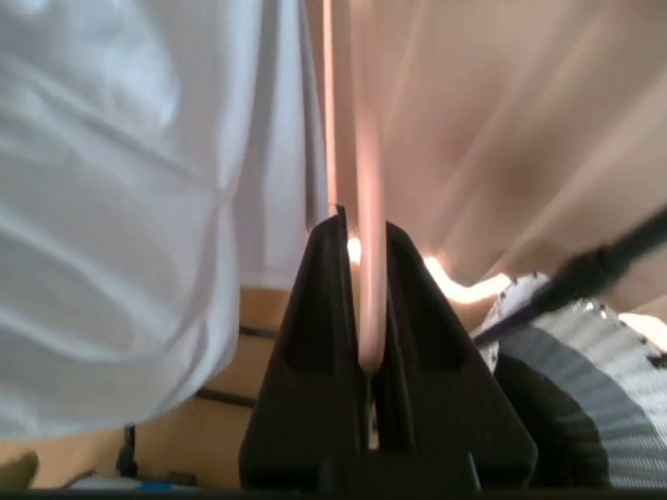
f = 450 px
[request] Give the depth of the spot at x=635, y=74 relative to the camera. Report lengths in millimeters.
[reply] 522mm, roughly.
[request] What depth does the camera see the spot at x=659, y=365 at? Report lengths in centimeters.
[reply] 66.1cm.
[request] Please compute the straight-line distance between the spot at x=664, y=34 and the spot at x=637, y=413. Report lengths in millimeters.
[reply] I get 546mm.
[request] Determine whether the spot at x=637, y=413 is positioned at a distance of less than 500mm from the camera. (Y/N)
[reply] N
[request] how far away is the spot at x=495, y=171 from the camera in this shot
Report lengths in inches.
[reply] Roughly 29.0in.
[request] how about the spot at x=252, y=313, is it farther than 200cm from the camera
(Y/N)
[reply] N
